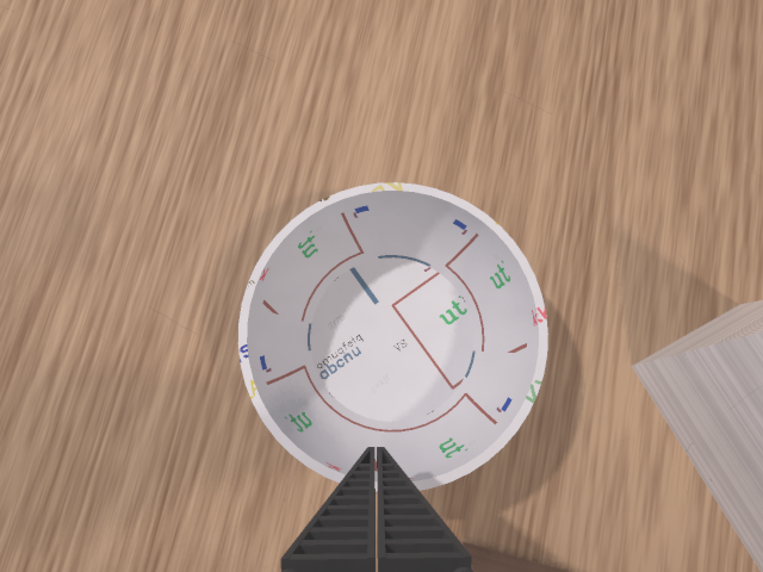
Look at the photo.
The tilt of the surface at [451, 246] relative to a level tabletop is 67 degrees.
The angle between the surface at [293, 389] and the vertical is 23 degrees.
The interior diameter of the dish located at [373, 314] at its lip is 117 mm.
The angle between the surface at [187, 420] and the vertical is 90 degrees.
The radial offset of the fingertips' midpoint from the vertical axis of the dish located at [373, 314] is 50 mm.
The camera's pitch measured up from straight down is 10 degrees.
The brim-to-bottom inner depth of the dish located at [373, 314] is 48 mm.
